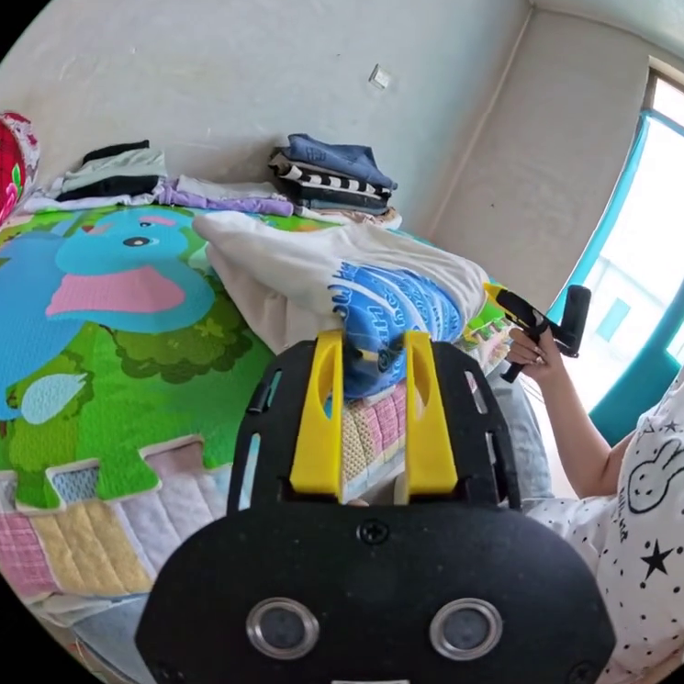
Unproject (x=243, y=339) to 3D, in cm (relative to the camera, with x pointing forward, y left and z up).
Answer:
(28.9, 11.3, 0.3)

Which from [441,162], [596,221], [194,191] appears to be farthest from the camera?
[441,162]

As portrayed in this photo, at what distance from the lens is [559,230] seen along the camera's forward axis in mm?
1375

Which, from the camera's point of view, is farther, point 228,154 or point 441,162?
point 441,162

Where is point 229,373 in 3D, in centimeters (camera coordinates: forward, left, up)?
(24.7, 11.2, -3.1)

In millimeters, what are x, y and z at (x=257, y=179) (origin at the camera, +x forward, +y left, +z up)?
(1070, 429, 762)

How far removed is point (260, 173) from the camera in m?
1.056

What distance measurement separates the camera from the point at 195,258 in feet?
1.326

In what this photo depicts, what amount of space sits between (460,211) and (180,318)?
92.67 inches

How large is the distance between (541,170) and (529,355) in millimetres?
2049

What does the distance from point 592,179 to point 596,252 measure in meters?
0.573

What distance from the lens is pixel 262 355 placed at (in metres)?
0.282

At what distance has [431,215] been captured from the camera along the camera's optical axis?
80.14 inches

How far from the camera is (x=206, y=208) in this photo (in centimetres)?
67.2

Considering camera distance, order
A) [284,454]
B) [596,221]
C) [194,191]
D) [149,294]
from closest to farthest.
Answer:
[284,454]
[149,294]
[194,191]
[596,221]

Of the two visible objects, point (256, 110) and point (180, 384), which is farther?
point (256, 110)

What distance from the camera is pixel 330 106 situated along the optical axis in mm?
978

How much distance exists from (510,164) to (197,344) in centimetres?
241.0

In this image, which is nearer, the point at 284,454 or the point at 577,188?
the point at 284,454

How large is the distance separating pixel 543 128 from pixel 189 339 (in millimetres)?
2542

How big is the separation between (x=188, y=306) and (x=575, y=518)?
0.621 m

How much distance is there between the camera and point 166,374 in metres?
0.217

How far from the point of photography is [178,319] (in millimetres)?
275
